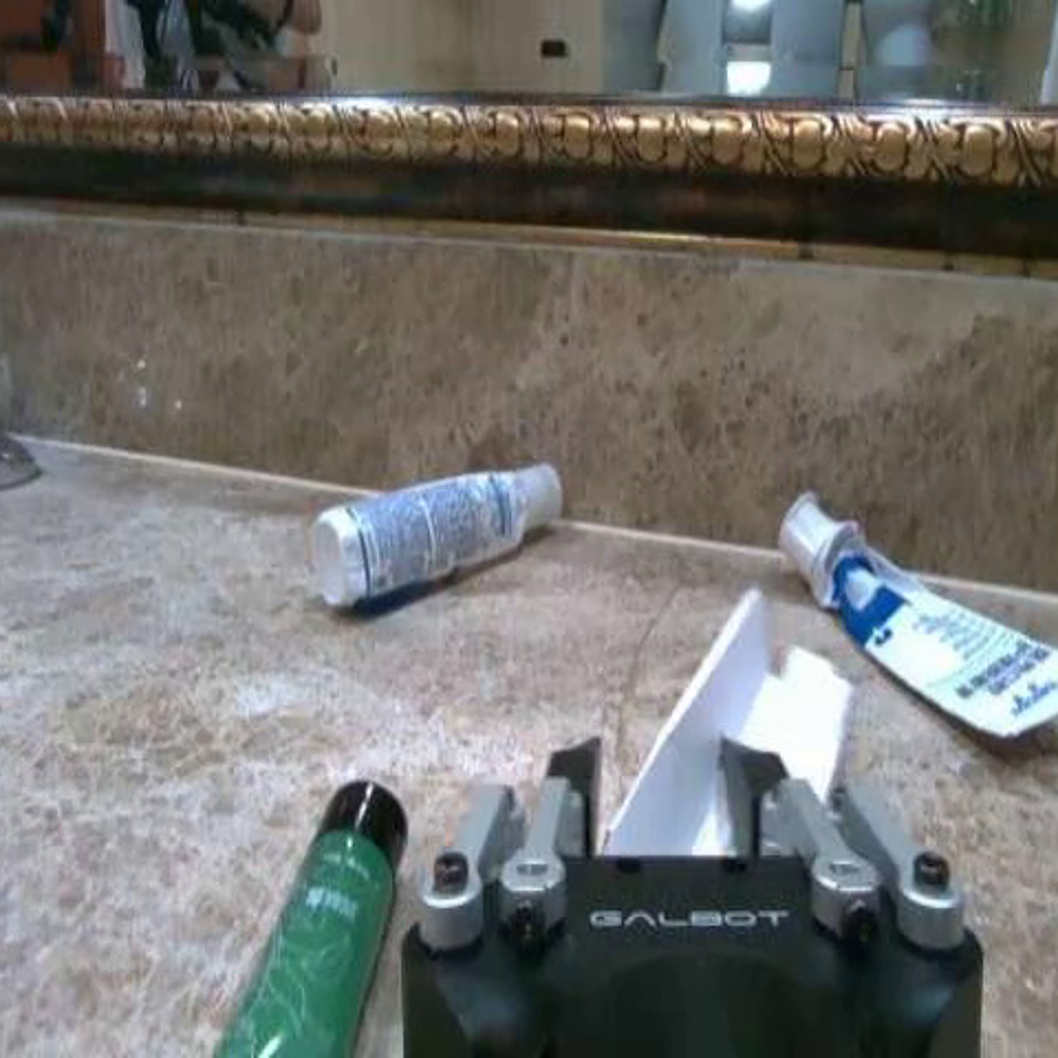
Q: How long does the small white tube at [389, 541] measure from end to end (centimetres)? Roughly is fine.
A: 14
